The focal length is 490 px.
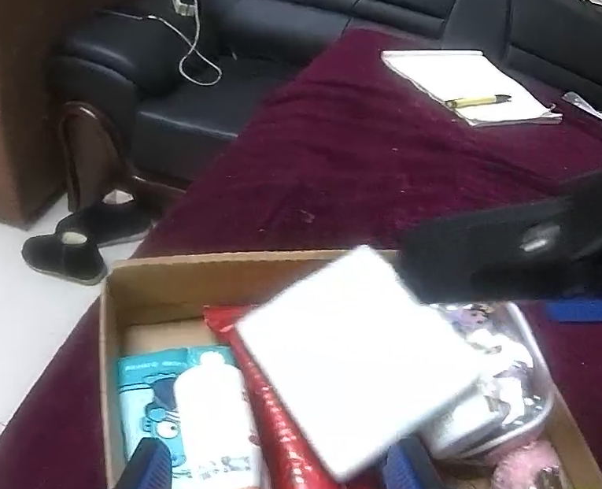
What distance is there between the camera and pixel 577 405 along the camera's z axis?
0.257 meters

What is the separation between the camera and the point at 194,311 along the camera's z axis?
237 millimetres

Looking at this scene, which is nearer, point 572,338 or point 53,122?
point 572,338

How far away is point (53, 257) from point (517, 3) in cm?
156.0

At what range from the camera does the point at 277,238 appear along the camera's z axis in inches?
12.20

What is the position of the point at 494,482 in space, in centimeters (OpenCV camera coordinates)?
(8.8, 10.2, 18.4)

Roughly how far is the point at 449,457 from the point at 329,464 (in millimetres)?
65

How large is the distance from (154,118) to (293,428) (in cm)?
109.1

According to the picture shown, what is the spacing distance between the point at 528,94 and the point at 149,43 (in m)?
0.969

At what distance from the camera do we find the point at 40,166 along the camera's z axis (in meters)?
1.279

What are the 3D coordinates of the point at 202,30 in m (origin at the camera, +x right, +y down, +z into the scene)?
(-0.288, -0.662, 1.359)

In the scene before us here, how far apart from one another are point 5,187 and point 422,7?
4.399 feet

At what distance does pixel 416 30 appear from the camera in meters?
1.357

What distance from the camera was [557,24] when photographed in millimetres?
1264

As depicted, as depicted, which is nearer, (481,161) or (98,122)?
(481,161)

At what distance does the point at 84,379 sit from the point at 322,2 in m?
1.430

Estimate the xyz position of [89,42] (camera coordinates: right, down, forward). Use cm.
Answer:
(-53.6, -54.8, 110.3)

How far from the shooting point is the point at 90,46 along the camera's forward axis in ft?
3.608

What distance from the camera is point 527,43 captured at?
1302mm

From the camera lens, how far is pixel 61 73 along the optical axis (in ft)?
3.708

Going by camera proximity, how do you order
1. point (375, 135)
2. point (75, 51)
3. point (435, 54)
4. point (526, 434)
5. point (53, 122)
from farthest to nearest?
point (53, 122)
point (75, 51)
point (435, 54)
point (375, 135)
point (526, 434)

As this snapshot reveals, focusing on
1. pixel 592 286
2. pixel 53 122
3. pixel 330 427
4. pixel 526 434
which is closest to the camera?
pixel 592 286

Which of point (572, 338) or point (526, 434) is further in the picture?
point (572, 338)
